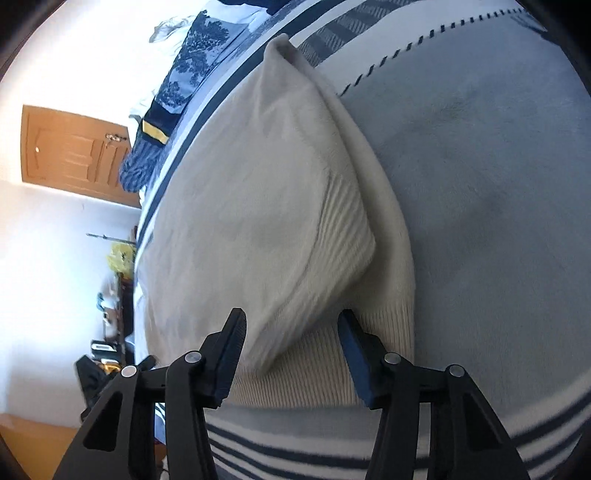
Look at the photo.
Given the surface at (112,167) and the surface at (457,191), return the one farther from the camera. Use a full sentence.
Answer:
Of the pair the surface at (112,167) and the surface at (457,191), the one farther out is the surface at (112,167).
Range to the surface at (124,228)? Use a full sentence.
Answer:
The surface at (124,228) has a depth from the camera of 200.3 cm.
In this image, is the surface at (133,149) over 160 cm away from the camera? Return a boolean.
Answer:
false
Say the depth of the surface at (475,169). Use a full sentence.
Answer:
From the viewpoint of this photo, the surface at (475,169) is 7.8 cm away.
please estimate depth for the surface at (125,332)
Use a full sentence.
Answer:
From the lens, the surface at (125,332) is about 119.7 cm away.
